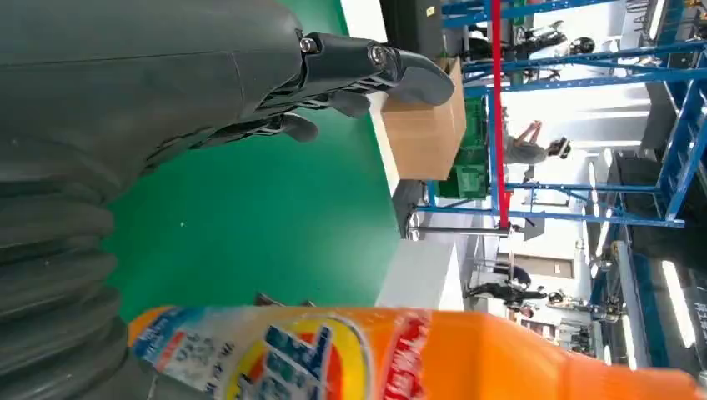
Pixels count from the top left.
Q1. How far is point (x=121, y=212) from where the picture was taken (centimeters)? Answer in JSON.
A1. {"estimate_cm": 27.5}

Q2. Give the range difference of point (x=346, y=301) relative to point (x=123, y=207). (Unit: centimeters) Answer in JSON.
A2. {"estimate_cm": 34.7}

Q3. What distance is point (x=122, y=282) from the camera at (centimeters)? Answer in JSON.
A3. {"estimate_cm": 27.6}

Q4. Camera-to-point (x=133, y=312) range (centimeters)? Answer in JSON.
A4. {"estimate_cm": 28.4}

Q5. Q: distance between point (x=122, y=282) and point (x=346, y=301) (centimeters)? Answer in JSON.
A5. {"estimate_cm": 39.8}

